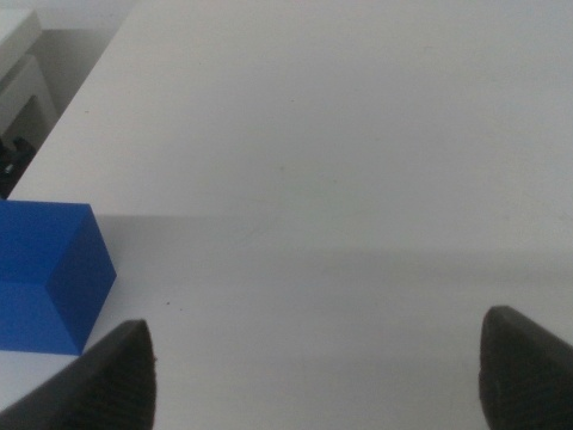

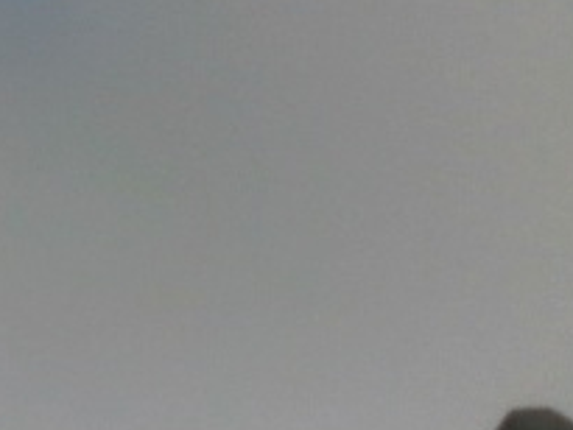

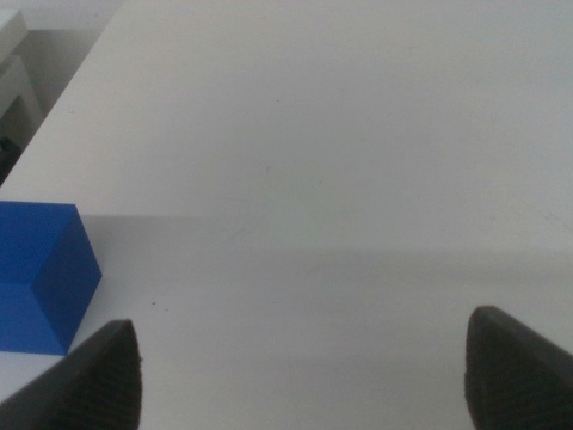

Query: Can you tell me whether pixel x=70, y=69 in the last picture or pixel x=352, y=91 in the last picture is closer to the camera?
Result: pixel x=352, y=91 in the last picture
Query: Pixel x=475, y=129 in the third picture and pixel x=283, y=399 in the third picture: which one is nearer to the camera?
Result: pixel x=283, y=399 in the third picture
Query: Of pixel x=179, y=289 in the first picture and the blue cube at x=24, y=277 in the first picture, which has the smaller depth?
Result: the blue cube at x=24, y=277 in the first picture
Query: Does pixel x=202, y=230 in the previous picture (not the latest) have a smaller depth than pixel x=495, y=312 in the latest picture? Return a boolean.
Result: false
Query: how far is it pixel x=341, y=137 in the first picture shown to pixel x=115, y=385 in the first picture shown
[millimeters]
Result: about 290 millimeters
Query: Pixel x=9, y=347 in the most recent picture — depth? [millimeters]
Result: about 238 millimeters
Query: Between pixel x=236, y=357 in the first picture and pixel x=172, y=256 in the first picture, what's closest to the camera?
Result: pixel x=236, y=357 in the first picture
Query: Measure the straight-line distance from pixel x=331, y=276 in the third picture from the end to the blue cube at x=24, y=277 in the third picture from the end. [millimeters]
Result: about 135 millimeters
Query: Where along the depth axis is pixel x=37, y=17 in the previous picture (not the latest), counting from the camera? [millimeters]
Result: about 275 millimeters
